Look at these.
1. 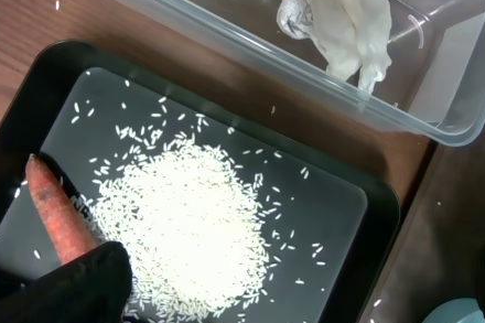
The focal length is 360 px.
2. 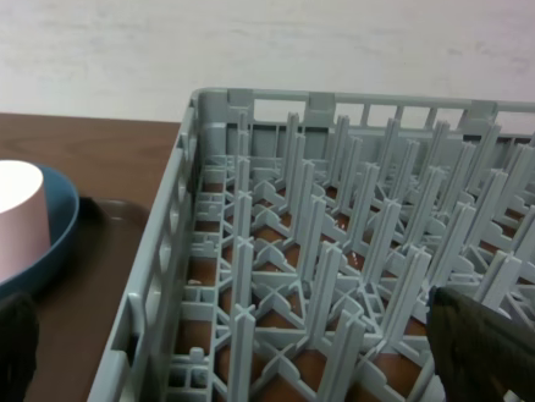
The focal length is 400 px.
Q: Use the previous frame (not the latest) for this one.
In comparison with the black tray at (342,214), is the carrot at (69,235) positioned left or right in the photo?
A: left
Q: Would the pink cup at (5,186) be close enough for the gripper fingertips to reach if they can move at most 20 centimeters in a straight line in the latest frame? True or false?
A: false
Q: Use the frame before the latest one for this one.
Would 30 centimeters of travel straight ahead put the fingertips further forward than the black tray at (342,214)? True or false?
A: true
